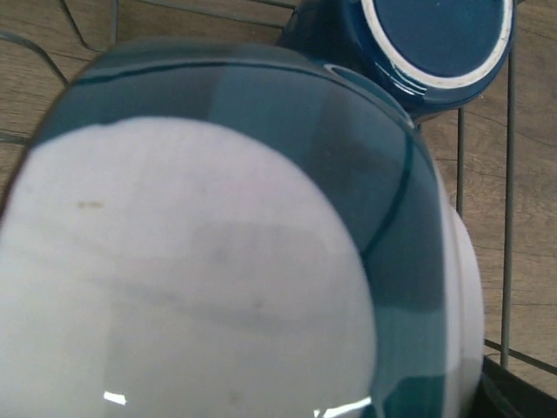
What depth does the camera see the bowl located at 200,279 at in millimeters?
57

Does the dark blue mug located at 436,39 lie beyond 200 mm of the camera? Answer yes or no.
No

Camera-to-surface at 50,245 range in millimeters?
55

What's the distance from my viewpoint to the surface at 156,283 in millimeters?
56

